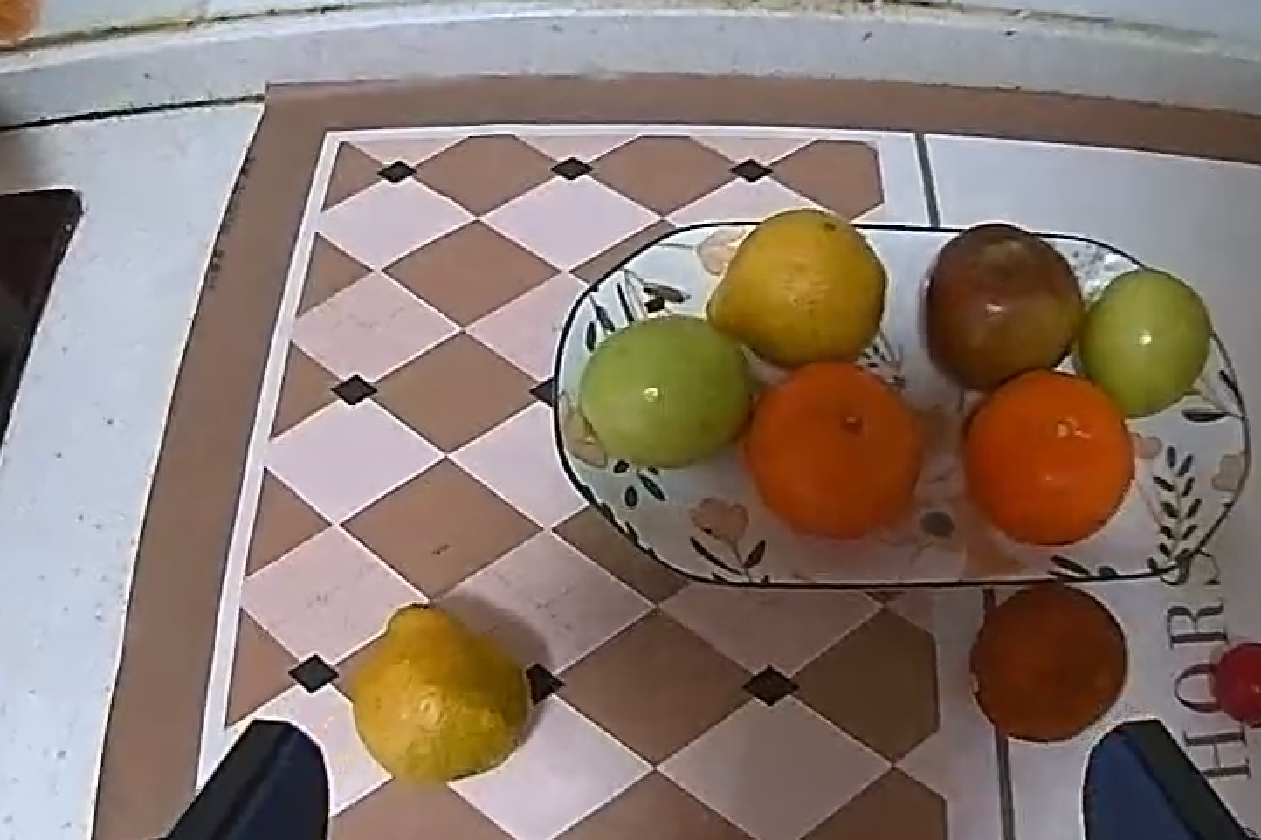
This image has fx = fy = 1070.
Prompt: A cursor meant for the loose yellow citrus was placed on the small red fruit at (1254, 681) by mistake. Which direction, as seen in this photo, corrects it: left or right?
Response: Left

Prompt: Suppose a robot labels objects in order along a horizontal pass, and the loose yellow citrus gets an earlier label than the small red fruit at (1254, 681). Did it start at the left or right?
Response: Left

